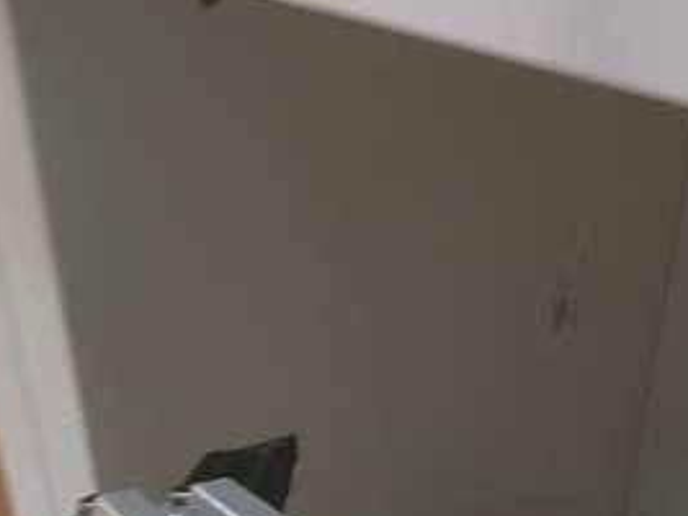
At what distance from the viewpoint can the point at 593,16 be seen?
4.33 inches

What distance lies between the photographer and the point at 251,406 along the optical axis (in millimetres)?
294

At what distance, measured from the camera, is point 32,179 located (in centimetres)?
20.9

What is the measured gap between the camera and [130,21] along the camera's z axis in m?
0.22

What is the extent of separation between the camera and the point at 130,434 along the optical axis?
0.26m

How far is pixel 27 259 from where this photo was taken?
0.22m

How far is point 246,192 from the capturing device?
0.26 m

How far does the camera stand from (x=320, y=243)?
11.30 inches

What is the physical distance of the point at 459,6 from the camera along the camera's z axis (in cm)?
11.8

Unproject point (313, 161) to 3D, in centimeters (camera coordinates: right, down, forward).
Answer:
(-0.8, -2.6, 27.3)
